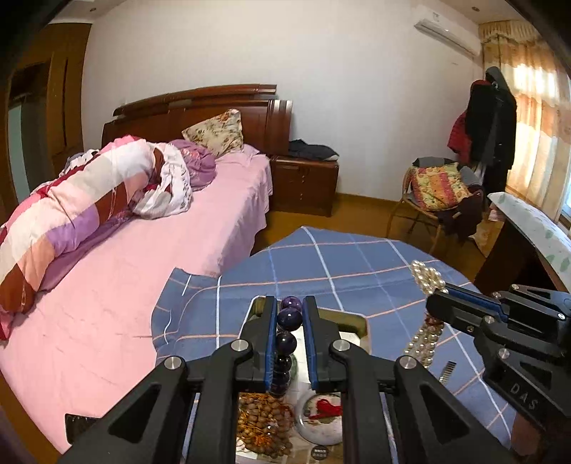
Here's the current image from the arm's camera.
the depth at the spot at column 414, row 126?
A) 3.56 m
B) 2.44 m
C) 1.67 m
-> C
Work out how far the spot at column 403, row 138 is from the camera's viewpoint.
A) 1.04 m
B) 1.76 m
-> B
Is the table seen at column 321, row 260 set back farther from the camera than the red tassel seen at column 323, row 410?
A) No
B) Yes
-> B
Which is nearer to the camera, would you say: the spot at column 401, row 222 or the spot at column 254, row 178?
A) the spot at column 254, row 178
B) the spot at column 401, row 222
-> A
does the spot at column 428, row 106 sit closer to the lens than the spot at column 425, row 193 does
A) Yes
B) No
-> B
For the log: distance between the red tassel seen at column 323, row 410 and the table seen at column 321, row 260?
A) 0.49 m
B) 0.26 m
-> B
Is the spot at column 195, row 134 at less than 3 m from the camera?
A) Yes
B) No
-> A
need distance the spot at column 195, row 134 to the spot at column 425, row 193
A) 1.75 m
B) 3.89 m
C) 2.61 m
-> A
